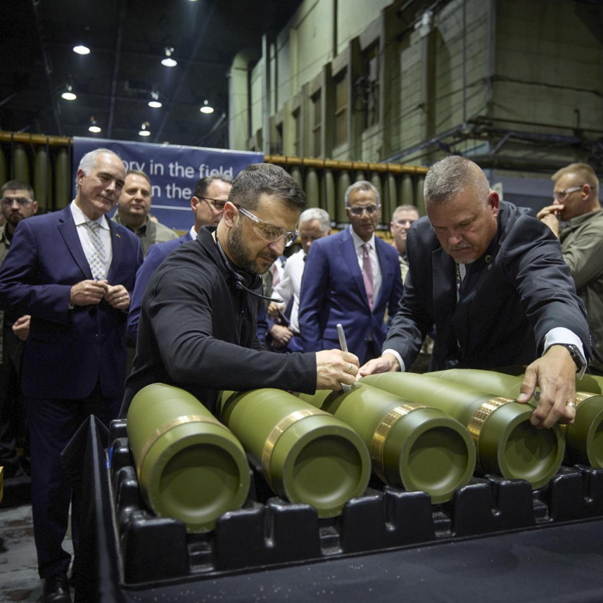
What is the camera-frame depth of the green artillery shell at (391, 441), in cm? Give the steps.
Opposite edges: (299, 396), (475, 470)
Real size across the line of sight ≈ 38.1 cm
Size in pixels = √((475 − 299)² + (470 − 396)²) = 191 px
Focal length ≈ 620 px
Distance from the camera = focal length × real size ÷ size in pixels = 620 × 38.1 ÷ 191 = 123.7 cm
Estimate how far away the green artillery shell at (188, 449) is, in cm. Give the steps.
Opposite edges: (188, 392), (188, 531)
Real size across the line of sight ≈ 24.7 cm
Size in pixels = 531 − 392 = 139 px
Distance from the camera = focal length × real size ÷ size in pixels = 620 × 24.7 ÷ 139 = 110.2 cm
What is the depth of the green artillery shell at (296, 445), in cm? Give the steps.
Opposite edges: (220, 409), (367, 487)
Real size across the line of sight ≈ 31.3 cm
Size in pixels = √((367 − 220)² + (487 − 409)²) = 166 px
Distance from the camera = focal length × real size ÷ size in pixels = 620 × 31.3 ÷ 166 = 116.9 cm
